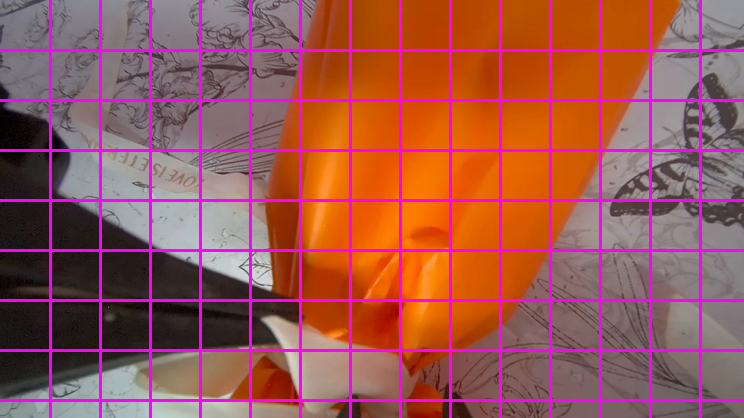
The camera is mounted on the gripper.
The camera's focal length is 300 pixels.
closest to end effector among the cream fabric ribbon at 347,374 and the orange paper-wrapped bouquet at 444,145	The cream fabric ribbon
